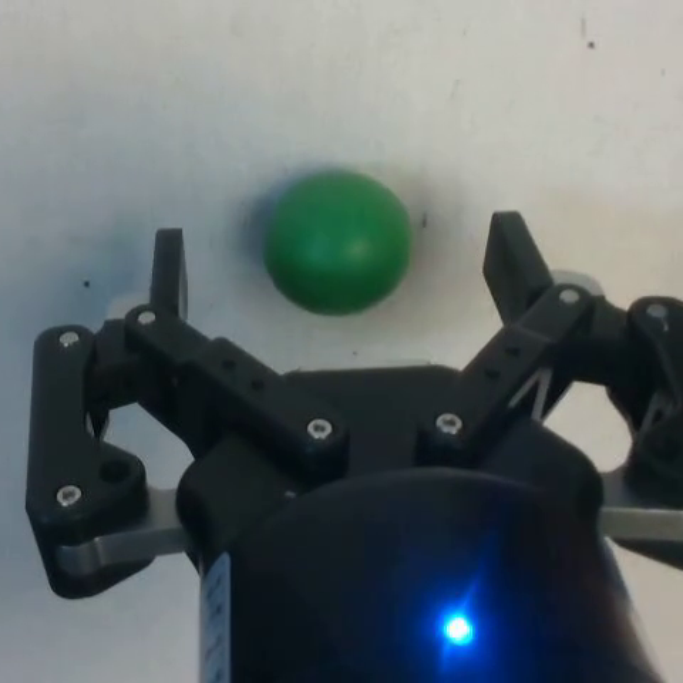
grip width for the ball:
0.044 meters
